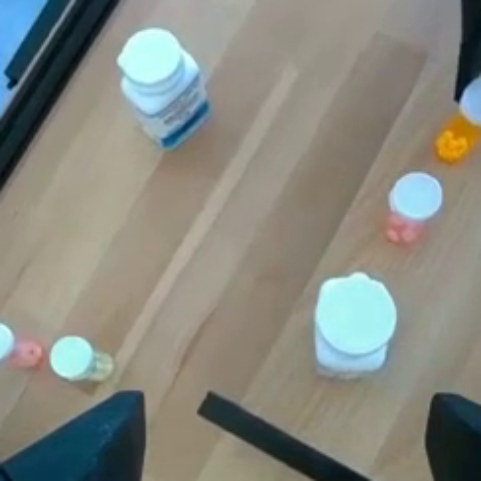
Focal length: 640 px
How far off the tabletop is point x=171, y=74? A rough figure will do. 38 millimeters
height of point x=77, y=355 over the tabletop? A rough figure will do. 15 millimeters
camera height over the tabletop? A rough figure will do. 400 millimeters
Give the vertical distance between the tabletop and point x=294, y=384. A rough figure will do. 0 millimeters
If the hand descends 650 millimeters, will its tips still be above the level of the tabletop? nope
